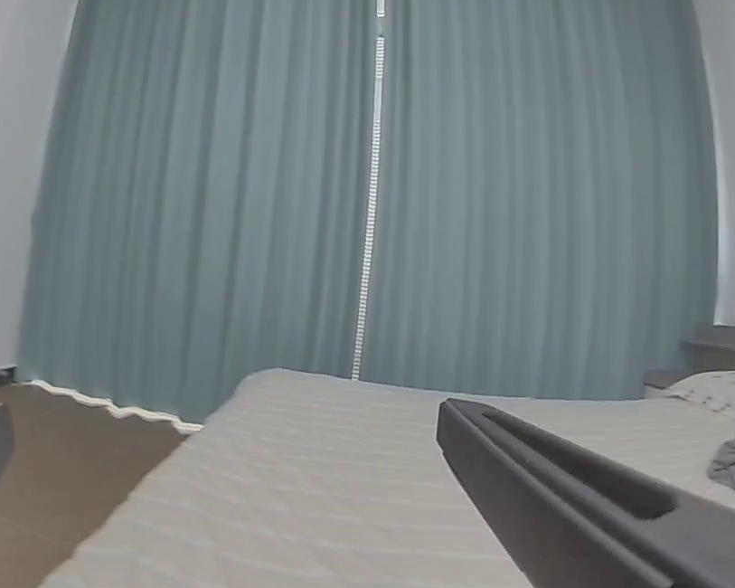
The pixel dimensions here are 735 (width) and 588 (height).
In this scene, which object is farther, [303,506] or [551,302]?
[551,302]

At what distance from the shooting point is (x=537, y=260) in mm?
2022

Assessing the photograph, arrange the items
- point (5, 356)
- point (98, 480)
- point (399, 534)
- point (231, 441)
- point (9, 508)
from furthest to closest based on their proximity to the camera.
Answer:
point (5, 356), point (98, 480), point (9, 508), point (231, 441), point (399, 534)

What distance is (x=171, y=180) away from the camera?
1924 millimetres

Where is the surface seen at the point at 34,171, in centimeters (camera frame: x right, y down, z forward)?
(-159.6, -54.7, 183.9)

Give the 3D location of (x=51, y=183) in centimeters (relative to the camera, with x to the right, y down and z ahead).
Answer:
(-152.2, -49.6, 189.7)

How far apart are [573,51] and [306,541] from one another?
2225 millimetres

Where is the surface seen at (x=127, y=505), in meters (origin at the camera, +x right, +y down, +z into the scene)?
(-0.310, 0.309, 0.586)

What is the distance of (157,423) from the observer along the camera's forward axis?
199.7 centimetres

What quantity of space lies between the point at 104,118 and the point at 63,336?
1093mm

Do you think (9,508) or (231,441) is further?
(9,508)

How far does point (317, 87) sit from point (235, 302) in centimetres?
101.1

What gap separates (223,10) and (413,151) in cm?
114.4

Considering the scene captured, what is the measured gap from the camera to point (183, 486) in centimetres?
69.0

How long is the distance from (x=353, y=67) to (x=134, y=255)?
4.305ft

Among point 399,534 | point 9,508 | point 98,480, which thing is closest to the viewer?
point 399,534

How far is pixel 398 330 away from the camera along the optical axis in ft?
6.555

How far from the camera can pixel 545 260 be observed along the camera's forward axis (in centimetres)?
202.3

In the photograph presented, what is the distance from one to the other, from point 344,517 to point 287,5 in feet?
6.834

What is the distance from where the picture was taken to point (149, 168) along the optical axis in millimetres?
1920

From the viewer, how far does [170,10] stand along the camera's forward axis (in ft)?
6.221

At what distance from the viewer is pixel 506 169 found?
1.995 m

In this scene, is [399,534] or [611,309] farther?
[611,309]
